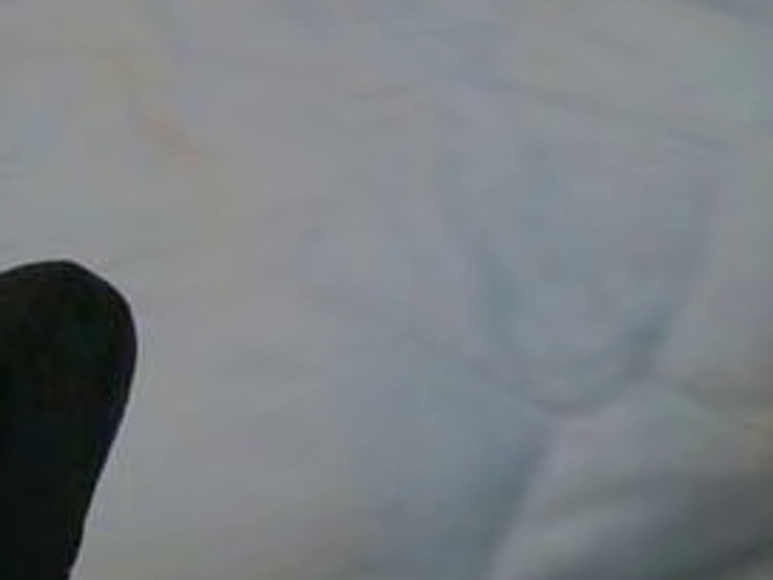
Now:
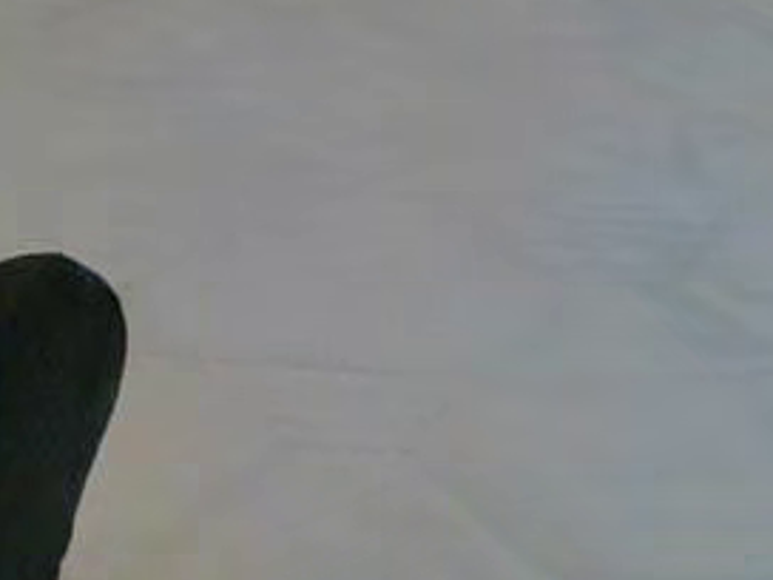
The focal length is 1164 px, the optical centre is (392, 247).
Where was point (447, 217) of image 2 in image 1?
out of view
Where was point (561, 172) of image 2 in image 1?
out of view
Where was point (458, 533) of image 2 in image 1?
out of view
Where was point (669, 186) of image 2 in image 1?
out of view
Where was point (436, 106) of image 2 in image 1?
out of view
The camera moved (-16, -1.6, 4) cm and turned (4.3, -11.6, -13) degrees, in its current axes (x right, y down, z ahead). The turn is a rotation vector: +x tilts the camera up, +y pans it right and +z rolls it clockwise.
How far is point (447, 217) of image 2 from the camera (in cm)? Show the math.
In image 1: out of view, so can't triangulate
Depth by eye: about 41.6 cm
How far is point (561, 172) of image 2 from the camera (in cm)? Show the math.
In image 1: out of view, so can't triangulate
Depth by eye: about 43.0 cm
